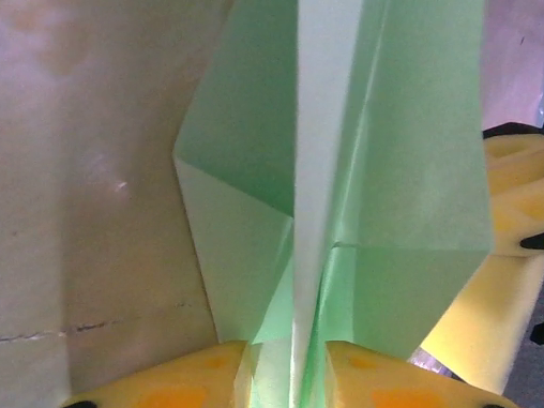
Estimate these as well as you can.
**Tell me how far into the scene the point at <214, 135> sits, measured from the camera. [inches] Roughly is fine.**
3 in

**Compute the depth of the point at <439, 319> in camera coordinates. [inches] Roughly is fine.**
3 in

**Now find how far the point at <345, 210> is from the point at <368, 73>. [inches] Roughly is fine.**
1 in

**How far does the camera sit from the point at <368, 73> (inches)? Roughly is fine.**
3 in

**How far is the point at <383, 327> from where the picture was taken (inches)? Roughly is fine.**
4 in

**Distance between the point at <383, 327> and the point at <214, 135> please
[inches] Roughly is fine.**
2 in

